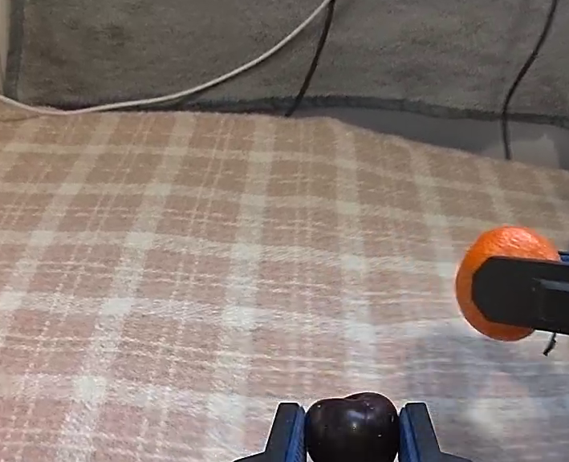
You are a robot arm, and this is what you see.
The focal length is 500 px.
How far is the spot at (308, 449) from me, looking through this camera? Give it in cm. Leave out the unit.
10.9
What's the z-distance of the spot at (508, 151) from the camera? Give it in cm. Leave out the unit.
35.0
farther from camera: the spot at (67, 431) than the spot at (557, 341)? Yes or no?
no
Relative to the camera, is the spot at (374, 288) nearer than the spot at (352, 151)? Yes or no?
yes
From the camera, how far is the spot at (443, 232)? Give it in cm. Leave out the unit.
25.0
